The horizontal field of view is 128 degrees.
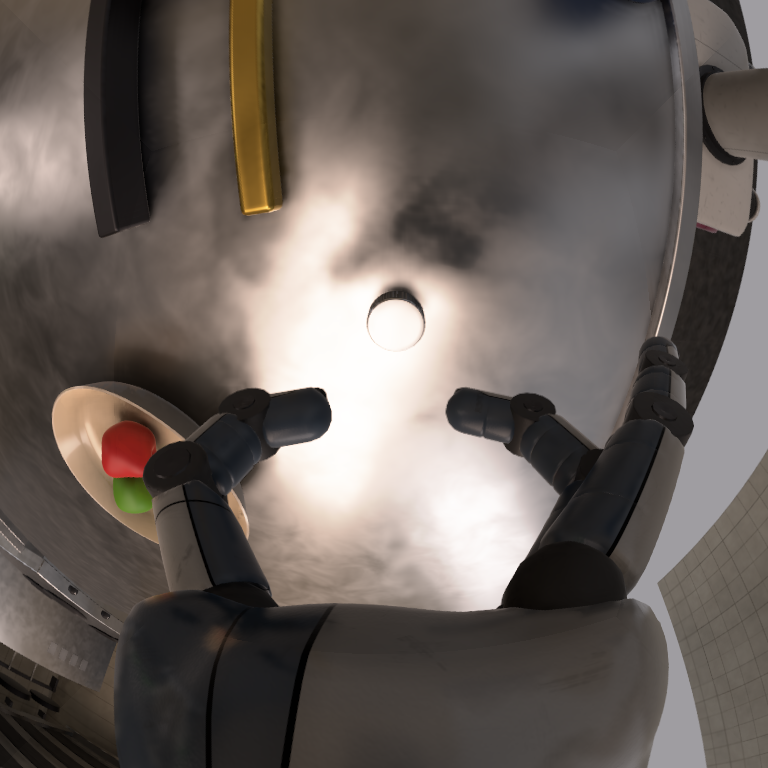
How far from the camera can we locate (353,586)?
1.353 feet

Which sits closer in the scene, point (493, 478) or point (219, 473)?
point (219, 473)

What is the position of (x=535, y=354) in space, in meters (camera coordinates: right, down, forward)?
(0.101, -0.020, 0.215)

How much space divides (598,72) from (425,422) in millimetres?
266

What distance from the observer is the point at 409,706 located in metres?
0.020

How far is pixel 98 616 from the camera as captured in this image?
1.003m

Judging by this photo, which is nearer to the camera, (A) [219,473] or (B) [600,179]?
(A) [219,473]

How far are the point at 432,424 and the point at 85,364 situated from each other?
0.316m

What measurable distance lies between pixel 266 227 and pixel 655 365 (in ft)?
0.646

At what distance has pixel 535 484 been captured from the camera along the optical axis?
28.5 centimetres

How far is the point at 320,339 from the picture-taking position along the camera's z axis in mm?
216

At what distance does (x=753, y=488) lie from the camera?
154.0 centimetres

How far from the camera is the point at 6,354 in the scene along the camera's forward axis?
0.760 ft

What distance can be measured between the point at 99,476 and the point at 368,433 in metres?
0.308

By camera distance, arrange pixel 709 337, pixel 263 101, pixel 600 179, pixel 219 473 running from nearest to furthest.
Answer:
pixel 219 473
pixel 263 101
pixel 600 179
pixel 709 337

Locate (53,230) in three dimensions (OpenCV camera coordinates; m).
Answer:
(-0.267, -0.124, 0.165)

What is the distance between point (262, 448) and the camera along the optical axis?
11.2cm

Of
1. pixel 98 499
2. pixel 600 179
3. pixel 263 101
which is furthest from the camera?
pixel 98 499

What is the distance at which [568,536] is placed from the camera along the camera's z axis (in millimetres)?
43

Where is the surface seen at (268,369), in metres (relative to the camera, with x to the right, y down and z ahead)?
(-0.080, -0.010, 0.230)

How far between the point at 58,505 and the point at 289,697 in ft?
2.439

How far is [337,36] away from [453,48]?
0.062 m
